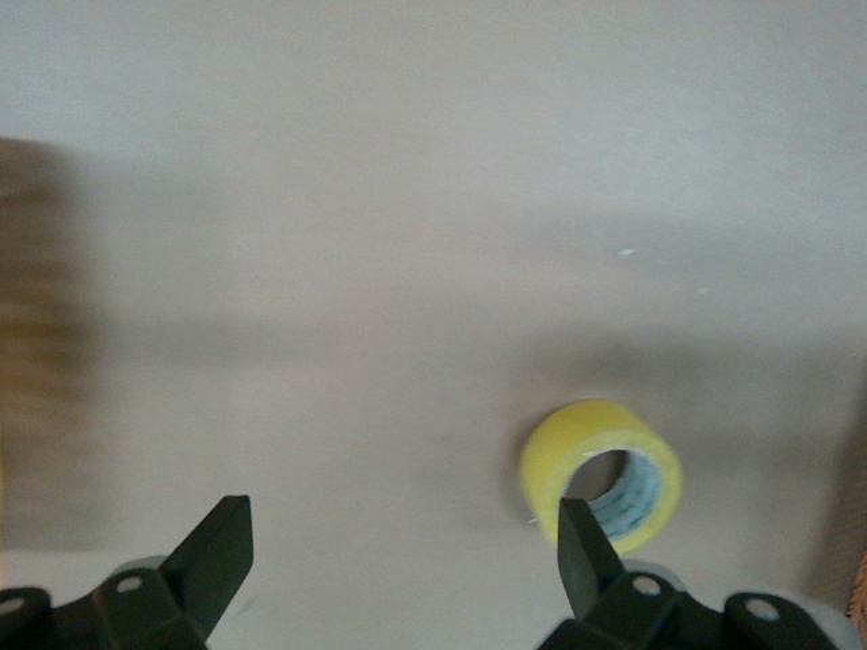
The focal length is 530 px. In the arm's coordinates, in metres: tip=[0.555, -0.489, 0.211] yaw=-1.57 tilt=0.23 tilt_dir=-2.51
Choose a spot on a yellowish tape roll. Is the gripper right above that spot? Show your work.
Yellowish tape roll: at (591, 427)
Spot straight below the gripper: (381, 338)
Error right in the picture: about 0.143 m
Error up in the picture: about -0.063 m
Picture right, in the arm's axes = (cos(yaw), sin(yaw)) = (cos(-1.57), sin(-1.57)) = (0.001, -1.000)
Picture up, in the arm's axes = (-sin(yaw), cos(yaw)) = (1.000, 0.001)
Move = error right * picture right + error up * picture up = 0.143 * (0.001, -1.000) + (-0.063) * (1.000, 0.001) = (-0.063, -0.143) m
Goal = tip + move = (0.555, -0.489) + (-0.063, -0.143) = (0.492, -0.632) m
Distance to move = sqrt((-0.063)^2 + (-0.143)^2) = 0.156 m
Lined up (within 0.02 m)? 0.156 >= 0.02, so no
